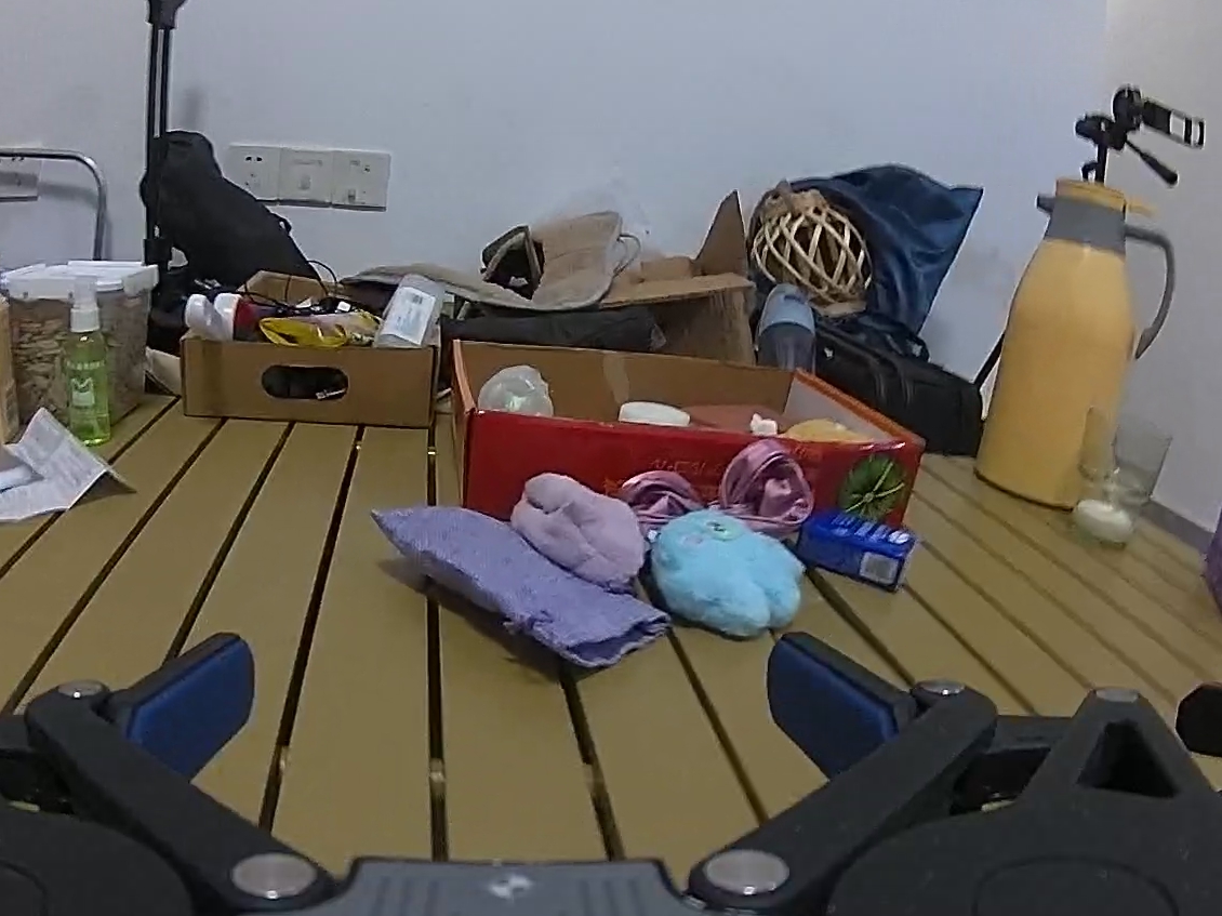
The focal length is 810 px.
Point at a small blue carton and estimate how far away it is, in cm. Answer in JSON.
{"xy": [859, 547], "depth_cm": 45.9}
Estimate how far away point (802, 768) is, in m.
0.293
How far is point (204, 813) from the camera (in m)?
0.068
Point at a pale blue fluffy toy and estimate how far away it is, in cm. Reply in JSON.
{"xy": [721, 570], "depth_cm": 39.3}
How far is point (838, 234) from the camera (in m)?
1.091
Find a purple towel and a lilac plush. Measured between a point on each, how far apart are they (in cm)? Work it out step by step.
Purple towel: at (517, 585), depth: about 35.9 cm
Lilac plush: at (586, 527), depth: about 39.0 cm
Difference in the image plane: about 4.1 cm
Depth difference = 39.0 - 35.9 = 3.1 cm
Straight-line distance = sqrt(difference in the image plane^2 + depth difference^2) = sqrt(4.1^2 + 3.1^2) = 5.1 cm
